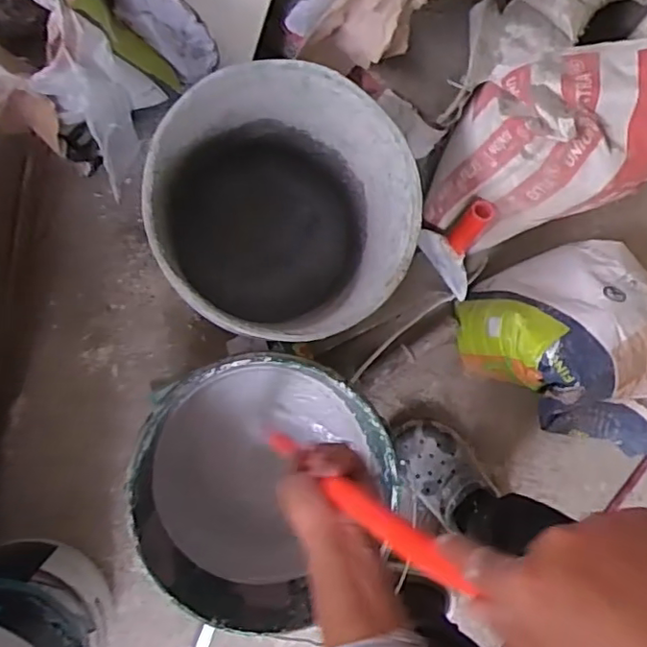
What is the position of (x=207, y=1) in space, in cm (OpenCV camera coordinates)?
(-15.7, -43.7, 82.0)

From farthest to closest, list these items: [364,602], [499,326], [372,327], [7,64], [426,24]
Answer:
[372,327] → [499,326] → [426,24] → [7,64] → [364,602]

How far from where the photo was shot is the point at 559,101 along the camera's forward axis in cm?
64.6

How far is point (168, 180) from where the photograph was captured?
2.243 feet

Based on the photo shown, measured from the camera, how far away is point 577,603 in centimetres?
25.0

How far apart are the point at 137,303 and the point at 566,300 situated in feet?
2.108

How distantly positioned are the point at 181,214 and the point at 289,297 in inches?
11.18

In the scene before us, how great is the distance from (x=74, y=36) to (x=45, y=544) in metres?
0.694

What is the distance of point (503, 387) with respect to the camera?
1053 mm

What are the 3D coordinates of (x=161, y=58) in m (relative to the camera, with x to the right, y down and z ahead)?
(-0.235, -0.386, 0.877)

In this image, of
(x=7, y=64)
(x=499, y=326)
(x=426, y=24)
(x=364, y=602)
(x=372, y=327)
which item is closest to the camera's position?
(x=364, y=602)

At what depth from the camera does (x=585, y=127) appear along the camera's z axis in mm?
656

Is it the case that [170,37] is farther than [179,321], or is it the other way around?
[179,321]

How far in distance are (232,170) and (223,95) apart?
0.131 meters

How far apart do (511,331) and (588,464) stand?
36.6cm

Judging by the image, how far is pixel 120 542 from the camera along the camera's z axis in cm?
92.7

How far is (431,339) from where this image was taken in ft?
3.285

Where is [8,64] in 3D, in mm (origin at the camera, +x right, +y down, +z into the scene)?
(-370, -304, 709)

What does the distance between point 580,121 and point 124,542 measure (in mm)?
853

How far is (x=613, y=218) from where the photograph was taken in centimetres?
110.0

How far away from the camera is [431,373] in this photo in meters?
1.020

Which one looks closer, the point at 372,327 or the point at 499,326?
the point at 499,326
